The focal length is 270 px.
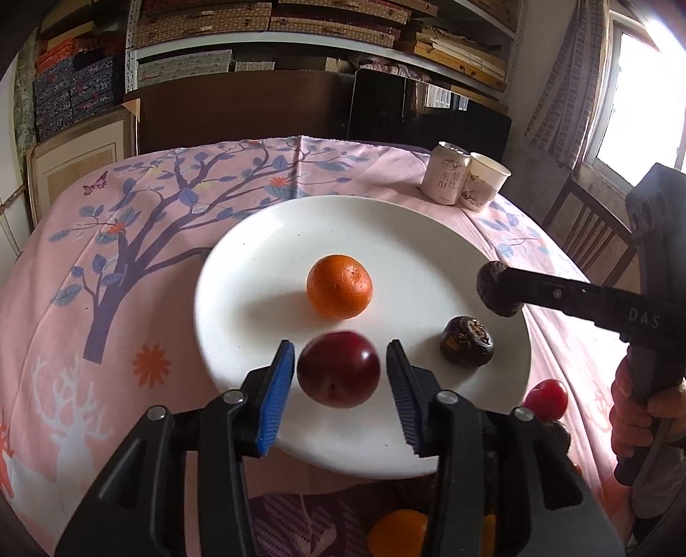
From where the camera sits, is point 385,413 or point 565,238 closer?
point 385,413

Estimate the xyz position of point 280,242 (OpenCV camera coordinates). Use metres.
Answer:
(-0.056, -0.032, 0.231)

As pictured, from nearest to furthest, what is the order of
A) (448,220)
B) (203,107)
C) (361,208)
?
(361,208) → (448,220) → (203,107)

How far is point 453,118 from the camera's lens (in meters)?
1.03

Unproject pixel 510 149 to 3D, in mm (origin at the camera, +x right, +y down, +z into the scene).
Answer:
(985, -764, 1197)

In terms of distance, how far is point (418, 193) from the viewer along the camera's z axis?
0.40 meters

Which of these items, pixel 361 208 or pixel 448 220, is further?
pixel 448 220

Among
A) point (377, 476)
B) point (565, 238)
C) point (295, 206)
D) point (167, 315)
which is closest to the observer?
point (377, 476)

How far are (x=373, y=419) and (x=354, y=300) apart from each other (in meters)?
0.08

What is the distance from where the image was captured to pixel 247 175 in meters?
0.34

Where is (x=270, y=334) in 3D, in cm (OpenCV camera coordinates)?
(-4.9, 3.8, 17.2)

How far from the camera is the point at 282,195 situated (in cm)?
31.9

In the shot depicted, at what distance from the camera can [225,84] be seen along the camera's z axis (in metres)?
0.73

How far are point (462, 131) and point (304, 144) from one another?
103.8 centimetres

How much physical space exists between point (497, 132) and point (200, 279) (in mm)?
1569

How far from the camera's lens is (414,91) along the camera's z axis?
900mm

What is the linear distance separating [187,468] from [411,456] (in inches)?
4.94

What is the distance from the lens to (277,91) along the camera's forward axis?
820mm

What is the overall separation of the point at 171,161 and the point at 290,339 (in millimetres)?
395

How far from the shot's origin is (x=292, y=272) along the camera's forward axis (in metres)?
0.22

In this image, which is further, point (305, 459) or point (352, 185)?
point (352, 185)

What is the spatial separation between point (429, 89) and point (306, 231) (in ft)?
3.63

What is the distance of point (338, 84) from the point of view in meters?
0.87
